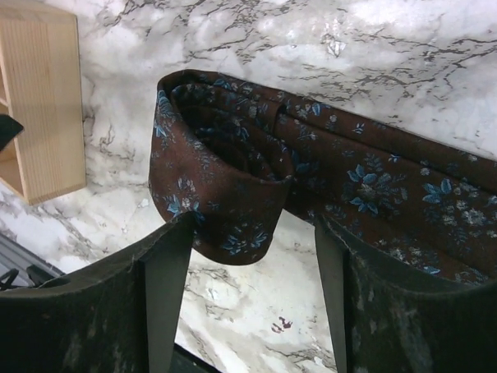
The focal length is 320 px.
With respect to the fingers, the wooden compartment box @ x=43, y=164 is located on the left.
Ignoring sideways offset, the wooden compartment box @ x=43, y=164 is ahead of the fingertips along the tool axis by 10.7 centimeters.
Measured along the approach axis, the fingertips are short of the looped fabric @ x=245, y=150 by 4.4 centimeters.
